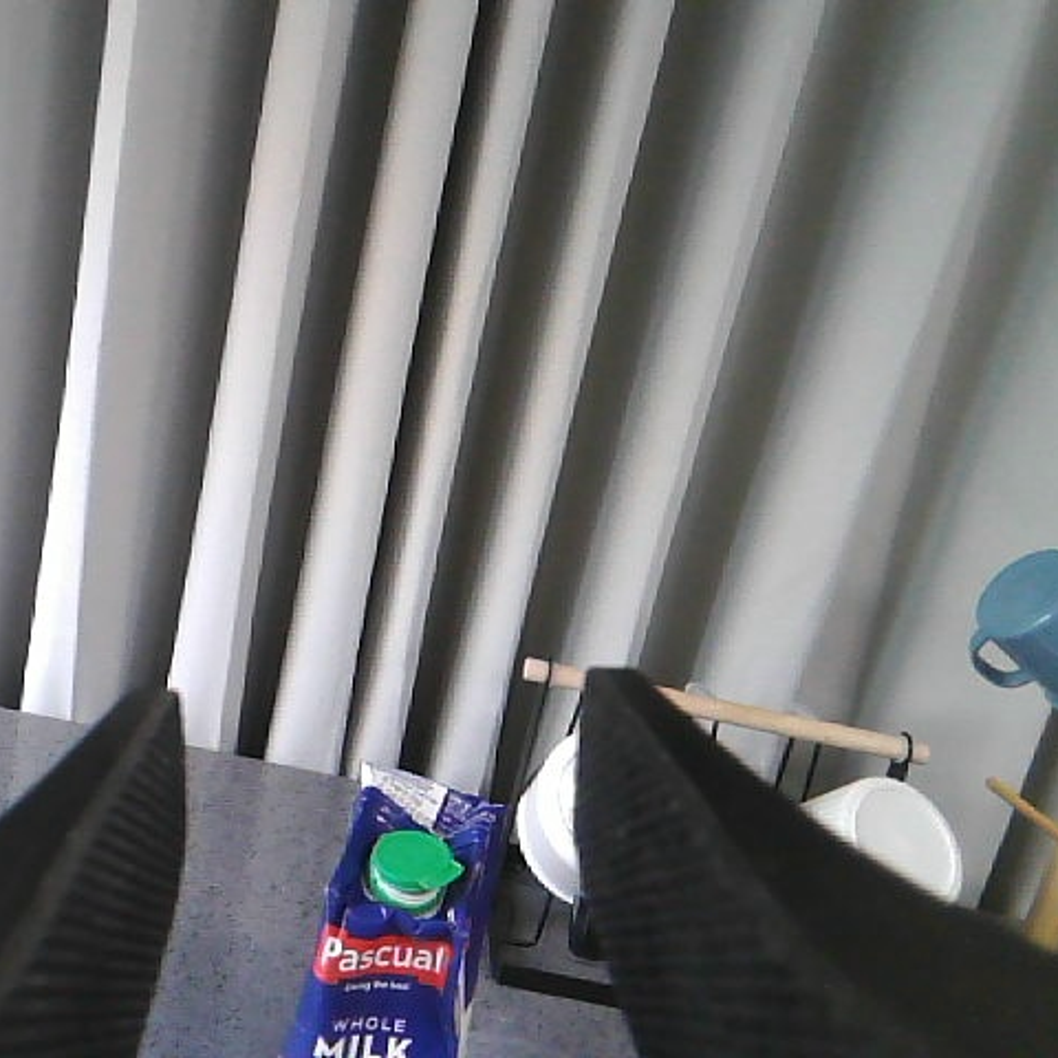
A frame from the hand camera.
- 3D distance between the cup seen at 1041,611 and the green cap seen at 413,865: 43.6 cm
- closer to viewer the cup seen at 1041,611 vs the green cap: the green cap
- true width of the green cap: 3.0 cm
